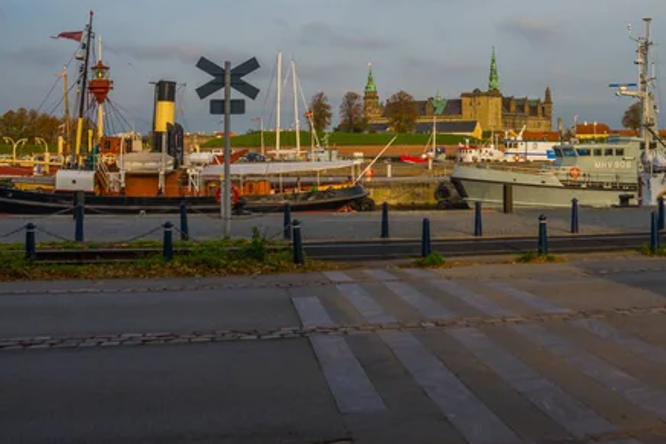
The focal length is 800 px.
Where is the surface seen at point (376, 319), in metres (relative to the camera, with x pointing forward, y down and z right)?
(10.94, 1.32, 0.59)

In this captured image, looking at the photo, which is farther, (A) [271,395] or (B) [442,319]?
(B) [442,319]

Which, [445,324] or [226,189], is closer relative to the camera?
[445,324]

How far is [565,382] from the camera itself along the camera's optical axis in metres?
8.02

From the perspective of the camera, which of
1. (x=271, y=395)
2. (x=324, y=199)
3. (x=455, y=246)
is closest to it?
(x=271, y=395)

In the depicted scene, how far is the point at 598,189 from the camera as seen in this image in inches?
1581

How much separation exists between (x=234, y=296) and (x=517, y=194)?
1185 inches

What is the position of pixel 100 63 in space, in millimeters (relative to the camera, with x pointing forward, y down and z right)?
(41473, -8297, -12174)

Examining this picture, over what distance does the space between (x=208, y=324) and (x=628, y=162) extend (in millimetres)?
34937

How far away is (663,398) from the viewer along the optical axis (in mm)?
7500

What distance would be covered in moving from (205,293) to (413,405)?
6577 mm

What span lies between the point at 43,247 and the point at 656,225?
45.3 ft

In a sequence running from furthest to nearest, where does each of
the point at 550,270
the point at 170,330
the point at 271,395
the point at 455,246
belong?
1. the point at 455,246
2. the point at 550,270
3. the point at 170,330
4. the point at 271,395

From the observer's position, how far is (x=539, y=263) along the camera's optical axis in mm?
16756

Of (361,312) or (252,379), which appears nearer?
(252,379)

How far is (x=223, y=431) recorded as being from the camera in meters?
6.62

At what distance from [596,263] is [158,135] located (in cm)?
2580

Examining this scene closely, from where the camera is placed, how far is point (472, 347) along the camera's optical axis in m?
9.40

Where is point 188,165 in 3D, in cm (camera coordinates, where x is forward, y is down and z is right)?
(3984, -282, -719)

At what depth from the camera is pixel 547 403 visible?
7.34 metres

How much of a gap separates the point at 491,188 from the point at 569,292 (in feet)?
98.3

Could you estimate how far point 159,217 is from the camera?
1131 inches

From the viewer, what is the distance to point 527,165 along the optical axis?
66.2 meters
